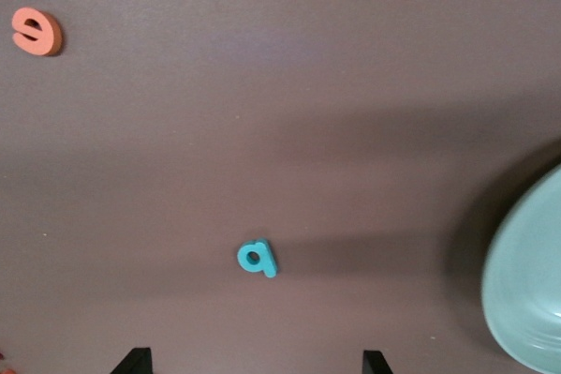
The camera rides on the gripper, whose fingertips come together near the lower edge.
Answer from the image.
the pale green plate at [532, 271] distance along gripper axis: 10 cm
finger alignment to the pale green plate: 19 cm to the right and 1 cm up
